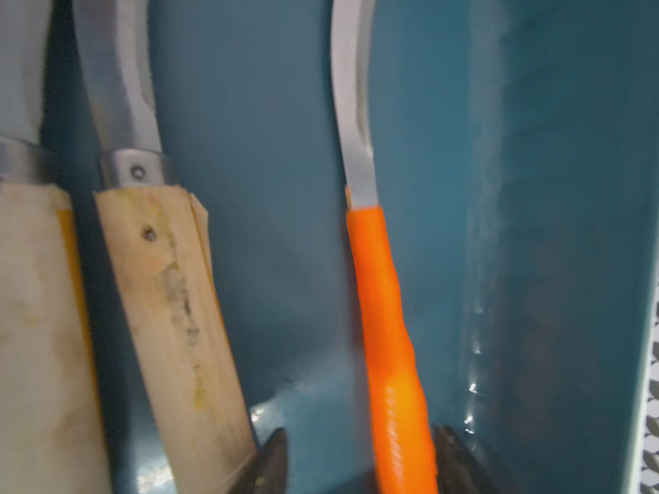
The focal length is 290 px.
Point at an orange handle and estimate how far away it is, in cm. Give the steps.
Pixel: (401, 432)
Edges: (366, 363), (414, 357)
Apparent size = sqrt((414 - 366)^2 + (363 - 357)^2) = 48 px
Physical size ≈ 1.9 cm
Depth = focal length * physical size / apparent size = 290 * 1.9 / 48 = 11.5 cm
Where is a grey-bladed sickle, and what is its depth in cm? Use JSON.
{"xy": [111, 22], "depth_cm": 6.9}
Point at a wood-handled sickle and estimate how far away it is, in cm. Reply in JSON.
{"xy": [151, 217], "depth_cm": 7.3}
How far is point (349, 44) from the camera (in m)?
0.107
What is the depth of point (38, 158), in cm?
6.6
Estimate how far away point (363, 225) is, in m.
0.111
